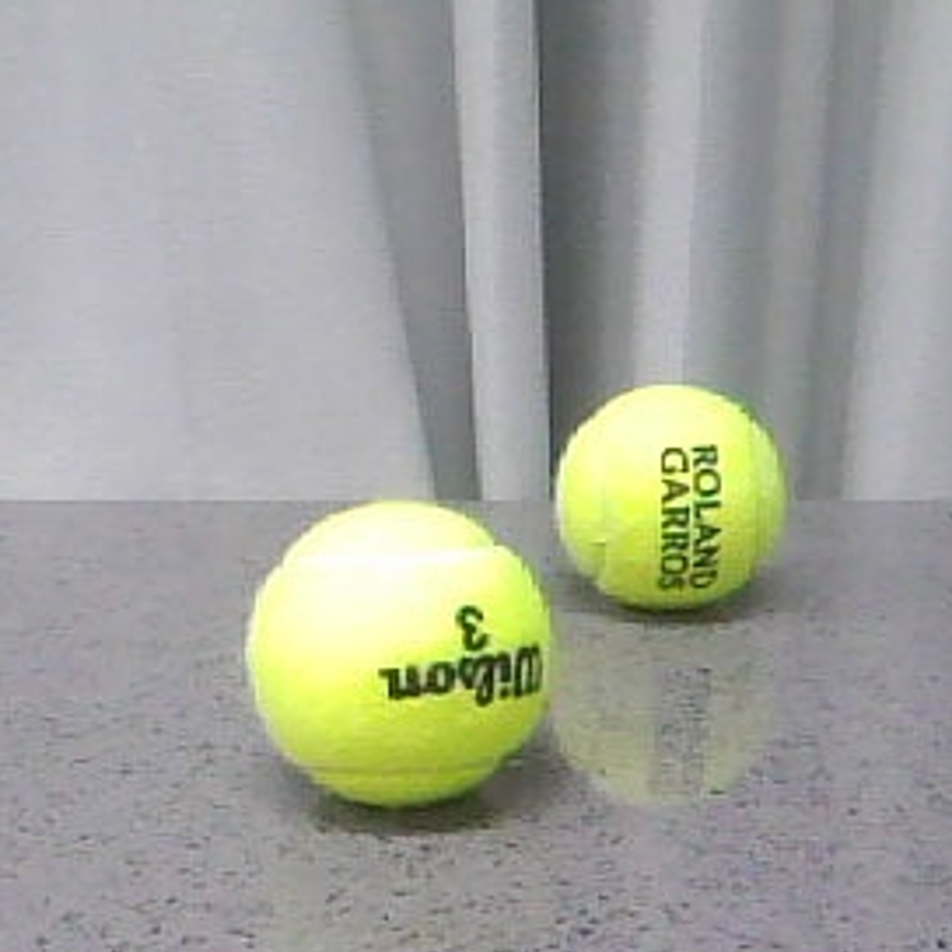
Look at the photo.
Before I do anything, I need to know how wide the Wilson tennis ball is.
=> 0.067 meters.
